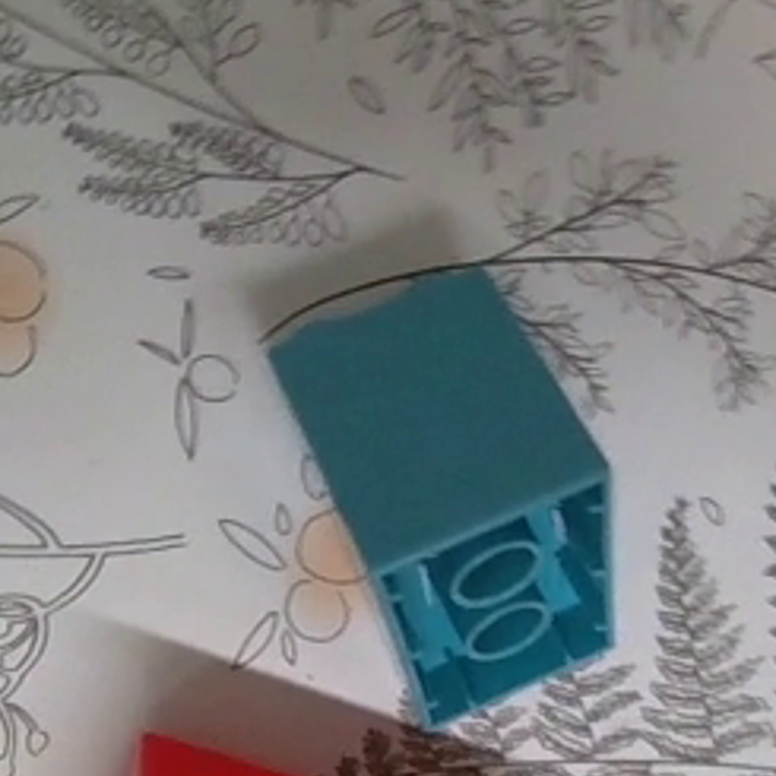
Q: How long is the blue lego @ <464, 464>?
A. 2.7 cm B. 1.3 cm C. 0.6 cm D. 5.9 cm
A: D
